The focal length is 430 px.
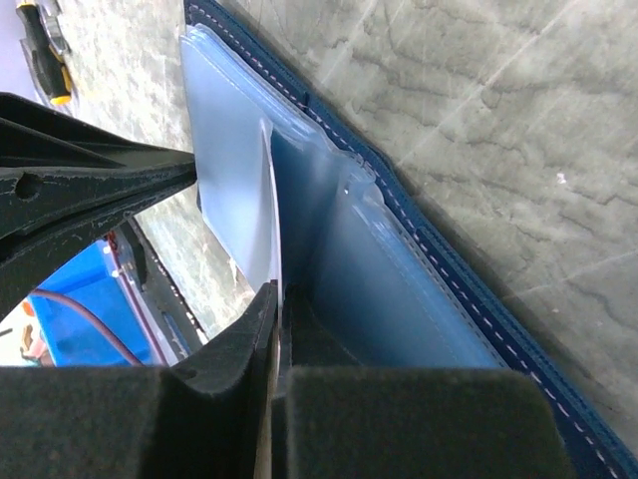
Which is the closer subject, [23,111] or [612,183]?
[612,183]

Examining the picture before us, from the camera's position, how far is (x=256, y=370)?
7.7cm

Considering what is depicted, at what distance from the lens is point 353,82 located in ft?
0.32

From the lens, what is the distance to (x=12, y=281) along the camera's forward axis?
4.91 inches

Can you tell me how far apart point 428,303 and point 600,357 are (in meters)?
0.03

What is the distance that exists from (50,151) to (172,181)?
45mm

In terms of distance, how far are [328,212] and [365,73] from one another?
3.7 centimetres

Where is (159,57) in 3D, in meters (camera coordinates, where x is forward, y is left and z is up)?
(0.187, 0.070, 0.080)

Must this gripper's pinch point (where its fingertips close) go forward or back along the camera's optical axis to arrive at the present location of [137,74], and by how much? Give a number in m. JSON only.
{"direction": "forward", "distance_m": 0.072}

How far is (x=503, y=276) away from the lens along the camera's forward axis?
8.6cm

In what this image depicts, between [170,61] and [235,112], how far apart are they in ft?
0.23

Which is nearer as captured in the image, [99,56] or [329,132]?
[329,132]

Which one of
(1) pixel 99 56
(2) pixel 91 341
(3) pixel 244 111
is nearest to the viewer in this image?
(3) pixel 244 111

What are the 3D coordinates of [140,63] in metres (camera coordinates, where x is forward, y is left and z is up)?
(0.211, 0.090, 0.088)

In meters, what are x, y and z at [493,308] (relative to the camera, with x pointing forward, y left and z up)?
(0.087, -0.035, -0.014)

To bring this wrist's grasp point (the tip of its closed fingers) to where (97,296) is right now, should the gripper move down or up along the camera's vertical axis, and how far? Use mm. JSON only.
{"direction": "down", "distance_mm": 65}

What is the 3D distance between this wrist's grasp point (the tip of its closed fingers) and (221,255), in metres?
0.08

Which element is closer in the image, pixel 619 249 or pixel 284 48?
pixel 619 249

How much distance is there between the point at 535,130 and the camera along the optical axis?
0.07 m

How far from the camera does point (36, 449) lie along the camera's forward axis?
0.03m

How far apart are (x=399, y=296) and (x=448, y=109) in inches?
1.77

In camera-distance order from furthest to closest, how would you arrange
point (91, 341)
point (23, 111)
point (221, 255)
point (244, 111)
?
point (91, 341) > point (221, 255) > point (23, 111) > point (244, 111)

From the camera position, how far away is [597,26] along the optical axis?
0.193ft

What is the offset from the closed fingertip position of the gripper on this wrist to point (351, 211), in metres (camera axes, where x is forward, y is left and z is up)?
(-0.039, -0.020, 0.025)

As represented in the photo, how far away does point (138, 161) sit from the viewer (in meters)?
0.17

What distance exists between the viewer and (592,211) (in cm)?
6.8

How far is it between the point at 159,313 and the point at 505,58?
395 mm
